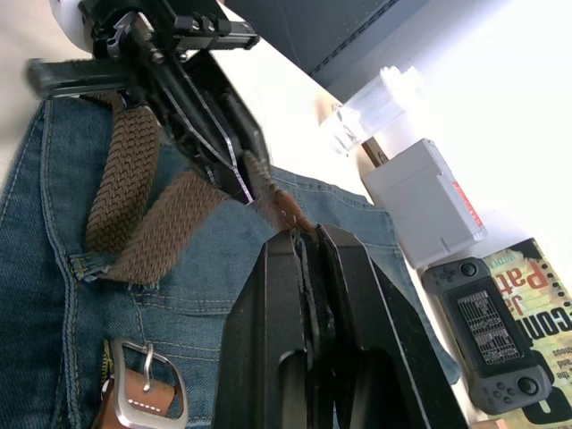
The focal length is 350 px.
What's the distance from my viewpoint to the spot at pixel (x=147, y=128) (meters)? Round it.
about 0.20 meters
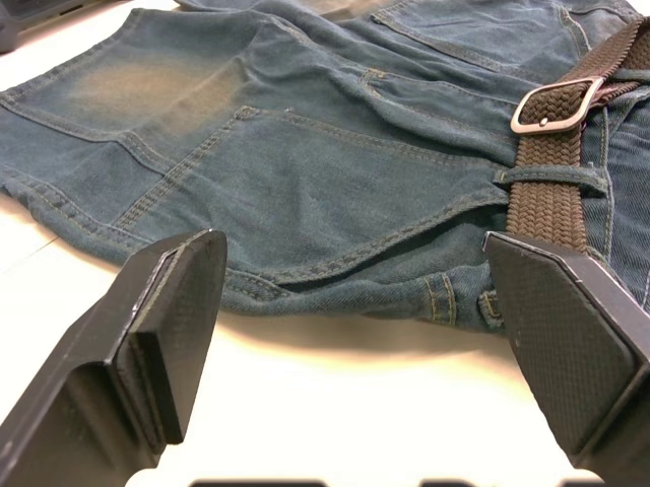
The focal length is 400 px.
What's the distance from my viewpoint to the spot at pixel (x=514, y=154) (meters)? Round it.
about 0.26 meters
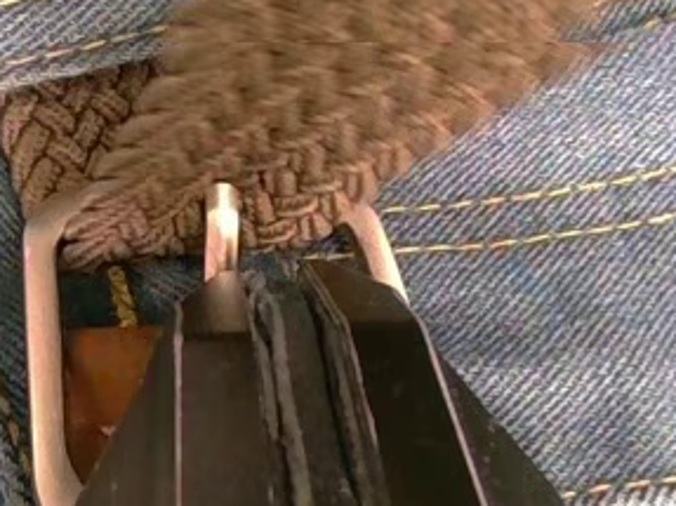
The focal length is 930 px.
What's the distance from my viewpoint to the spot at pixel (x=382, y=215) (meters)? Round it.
about 0.11 meters
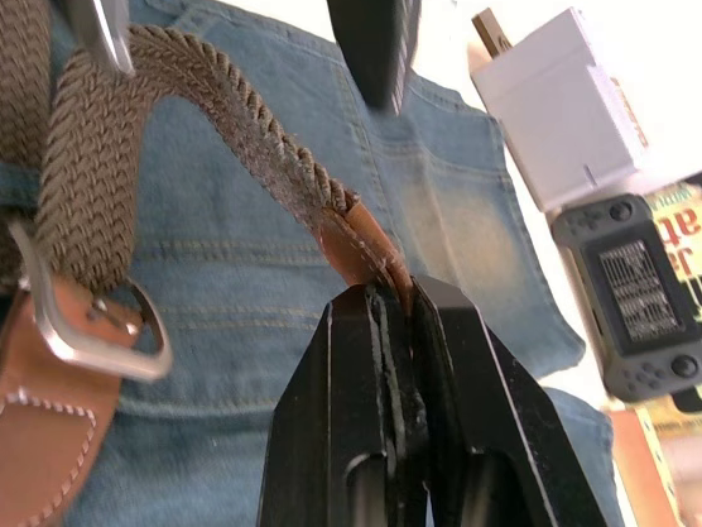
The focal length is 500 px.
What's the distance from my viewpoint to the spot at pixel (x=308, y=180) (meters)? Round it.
about 0.09 meters
